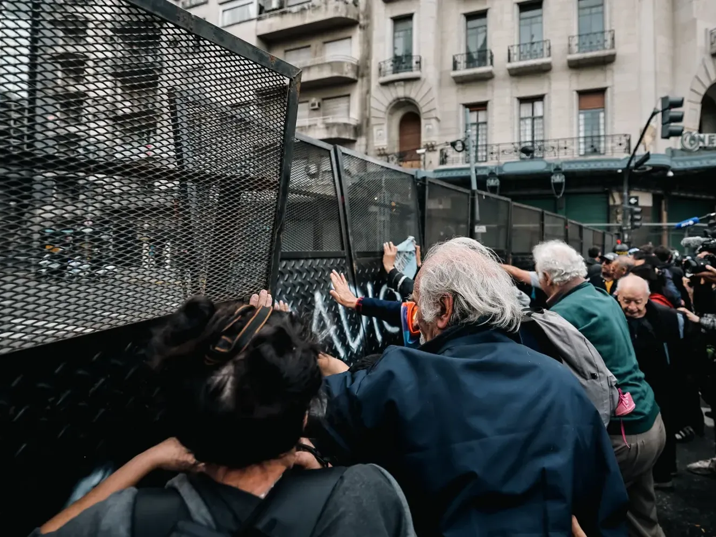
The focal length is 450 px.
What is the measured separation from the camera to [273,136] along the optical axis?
1.82m

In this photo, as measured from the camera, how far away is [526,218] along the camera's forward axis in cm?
698

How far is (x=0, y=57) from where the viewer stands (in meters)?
1.04

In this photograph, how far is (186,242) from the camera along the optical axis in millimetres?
1530

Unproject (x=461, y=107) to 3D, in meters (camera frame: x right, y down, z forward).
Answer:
(5.19, -8.09, 22.42)

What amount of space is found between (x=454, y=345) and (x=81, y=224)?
1.15 meters

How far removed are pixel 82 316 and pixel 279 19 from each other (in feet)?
88.4

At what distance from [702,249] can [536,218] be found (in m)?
2.45

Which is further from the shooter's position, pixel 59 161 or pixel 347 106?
pixel 347 106

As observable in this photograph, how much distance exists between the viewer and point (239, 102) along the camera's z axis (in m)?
1.62

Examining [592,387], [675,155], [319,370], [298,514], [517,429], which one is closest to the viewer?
[298,514]

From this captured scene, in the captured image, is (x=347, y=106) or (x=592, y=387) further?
(x=347, y=106)

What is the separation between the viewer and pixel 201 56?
1428mm

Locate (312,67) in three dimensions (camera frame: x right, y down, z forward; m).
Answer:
(-2.38, -10.63, 23.65)

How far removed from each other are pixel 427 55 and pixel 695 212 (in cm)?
1524

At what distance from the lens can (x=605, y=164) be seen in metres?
19.6

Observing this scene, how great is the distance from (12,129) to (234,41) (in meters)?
0.72

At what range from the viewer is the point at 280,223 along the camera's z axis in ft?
6.37

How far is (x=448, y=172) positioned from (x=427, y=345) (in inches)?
823

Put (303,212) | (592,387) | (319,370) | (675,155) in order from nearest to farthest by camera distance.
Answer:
(319,370) → (592,387) → (303,212) → (675,155)

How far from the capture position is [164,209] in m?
1.44

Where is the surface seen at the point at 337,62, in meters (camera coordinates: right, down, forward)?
(-1.05, -10.67, 23.09)

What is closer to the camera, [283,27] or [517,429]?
[517,429]
